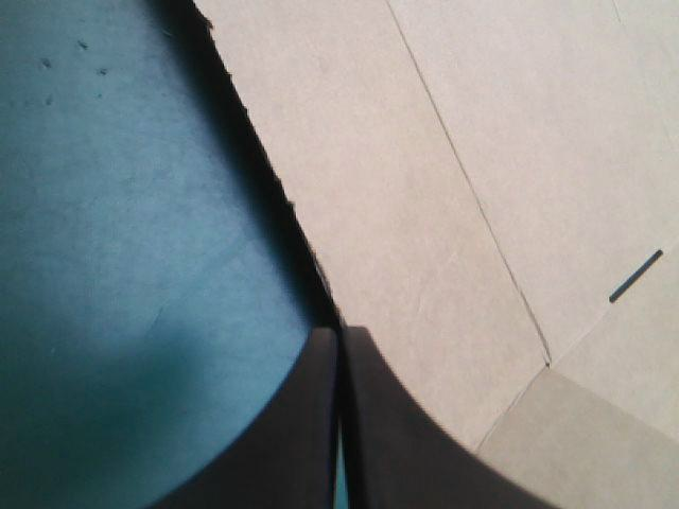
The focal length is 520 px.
Q1. How much larger is the depth of the surface at 601,86 than that of the teal-green cover @ 117,233? Round it. Don't use digits.
A1. six inches

Q2. How much larger is the depth of the surface at 529,46 than that of the surface at 375,441? Round it. Don't use digits.
A2. nine inches

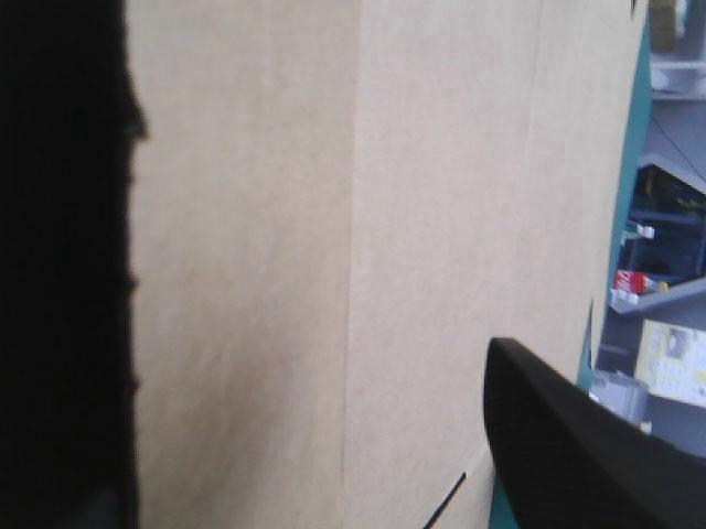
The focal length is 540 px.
Q3. How much larger is the depth of the surface at 419,303 than that of the surface at 536,416? Round it. Don't use digits.
A3. four inches

Q4. How much larger is the depth of the surface at 702,362 than that of the surface at 377,375? Round it. Don't use digits.
A4. eighty-two inches

